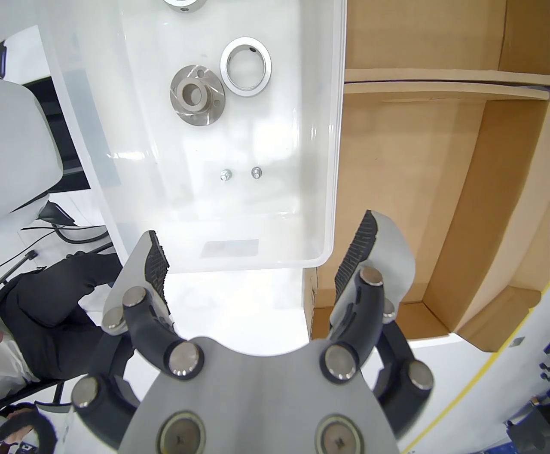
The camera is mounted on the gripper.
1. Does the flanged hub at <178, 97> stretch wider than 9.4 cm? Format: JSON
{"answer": false}
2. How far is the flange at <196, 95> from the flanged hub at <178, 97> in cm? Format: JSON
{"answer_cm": 1.8}
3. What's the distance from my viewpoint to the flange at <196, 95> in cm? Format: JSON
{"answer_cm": 20.1}
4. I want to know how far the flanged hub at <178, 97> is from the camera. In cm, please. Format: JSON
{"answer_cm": 19.6}
